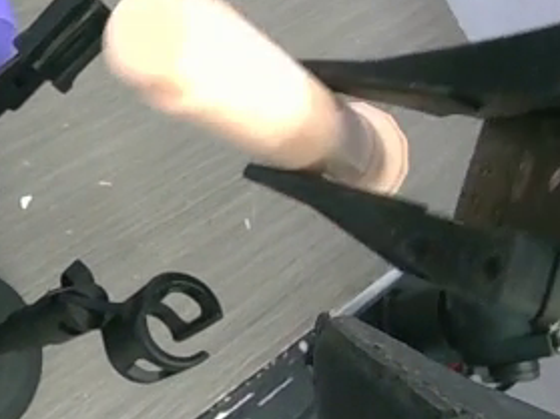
what's the real distance the point at column 203, row 369 to the point at column 235, row 107
Measure in cm. Use a full sentence.

distance from the point at column 203, row 369 to the point at column 235, row 107 is roughly 40.6 cm

How much distance separates the camera from the point at column 203, row 369? Measure in cm. Use a full sentence.

Seen from the camera, the point at column 203, row 369 lies at a depth of 63.3 cm.

What's farther from the viewpoint: the point at column 356, row 217 or the point at column 510, row 301? Use a full sentence.

Depth comparison of the point at column 356, row 217 and the point at column 510, row 301: the farther is the point at column 356, row 217.

depth of the point at column 83, row 269
Measure in cm. Use a full sentence.

Relative to the camera, the point at column 83, row 269 sits at a depth of 42.0 cm.

